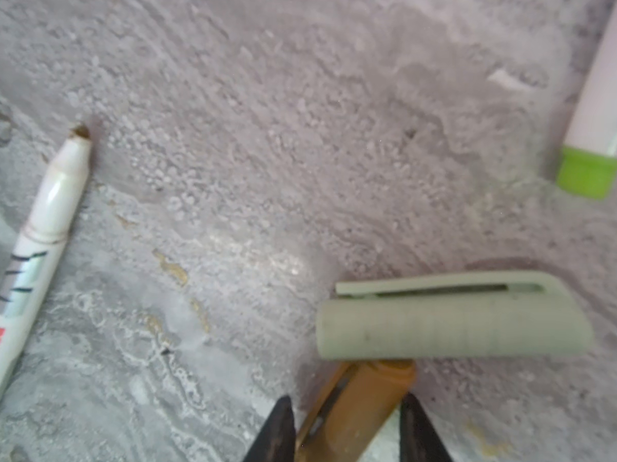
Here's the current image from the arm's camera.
To put the pale green cap located at (450, 326) dead centre, is aiming the camera a bit more to the right the correct fix? Yes.
A hand sweeping in sideways from the right side of the frame would come level with which one first, the pale green cap located at (450, 326) or the tan pen cap located at (349, 430)? The pale green cap.
